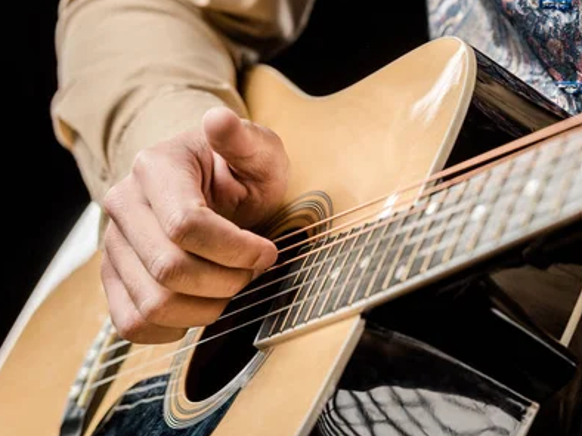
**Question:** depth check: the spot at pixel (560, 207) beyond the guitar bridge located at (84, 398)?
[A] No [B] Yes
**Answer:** [A] No

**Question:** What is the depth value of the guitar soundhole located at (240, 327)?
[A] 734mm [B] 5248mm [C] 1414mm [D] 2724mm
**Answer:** [A] 734mm

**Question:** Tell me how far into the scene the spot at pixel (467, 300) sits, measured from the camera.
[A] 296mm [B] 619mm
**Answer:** [B] 619mm

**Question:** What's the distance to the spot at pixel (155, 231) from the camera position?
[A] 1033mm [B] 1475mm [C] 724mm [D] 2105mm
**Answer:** [C] 724mm

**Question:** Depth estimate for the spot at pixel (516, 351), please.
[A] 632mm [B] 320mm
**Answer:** [A] 632mm

